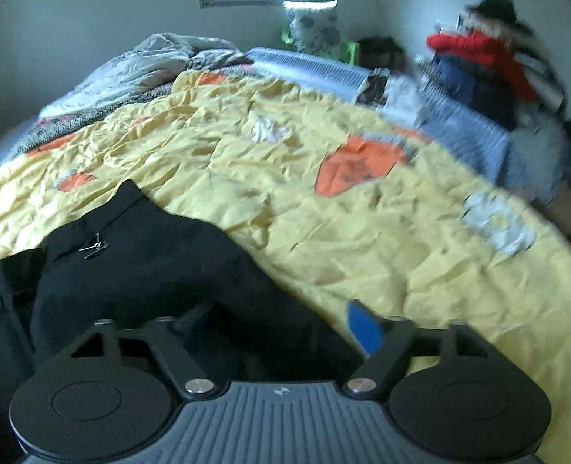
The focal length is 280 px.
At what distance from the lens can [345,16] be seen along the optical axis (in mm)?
1848

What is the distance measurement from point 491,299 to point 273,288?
17.5 cm

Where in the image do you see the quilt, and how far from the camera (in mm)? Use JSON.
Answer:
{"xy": [322, 214], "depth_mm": 245}

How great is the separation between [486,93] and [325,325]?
1503 mm

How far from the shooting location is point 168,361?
6.4cm

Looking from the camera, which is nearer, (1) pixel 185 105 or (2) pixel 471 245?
(2) pixel 471 245

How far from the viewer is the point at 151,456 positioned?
3.2cm

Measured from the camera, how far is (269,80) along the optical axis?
545 mm

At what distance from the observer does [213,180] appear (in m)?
0.28

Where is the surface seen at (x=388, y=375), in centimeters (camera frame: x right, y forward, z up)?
(2.6, 5.9, -3.6)

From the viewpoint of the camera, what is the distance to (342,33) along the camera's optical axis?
1.69 m

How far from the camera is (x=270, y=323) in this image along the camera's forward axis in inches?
5.56

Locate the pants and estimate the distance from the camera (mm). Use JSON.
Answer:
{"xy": [144, 258], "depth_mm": 176}

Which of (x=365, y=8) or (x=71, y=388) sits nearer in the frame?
(x=71, y=388)

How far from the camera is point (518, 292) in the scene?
0.18 m

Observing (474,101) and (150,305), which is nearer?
(150,305)

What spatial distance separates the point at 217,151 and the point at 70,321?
0.25 meters

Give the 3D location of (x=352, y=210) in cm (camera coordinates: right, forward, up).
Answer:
(6.2, 25.1, 2.0)

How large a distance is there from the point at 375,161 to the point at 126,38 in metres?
1.98
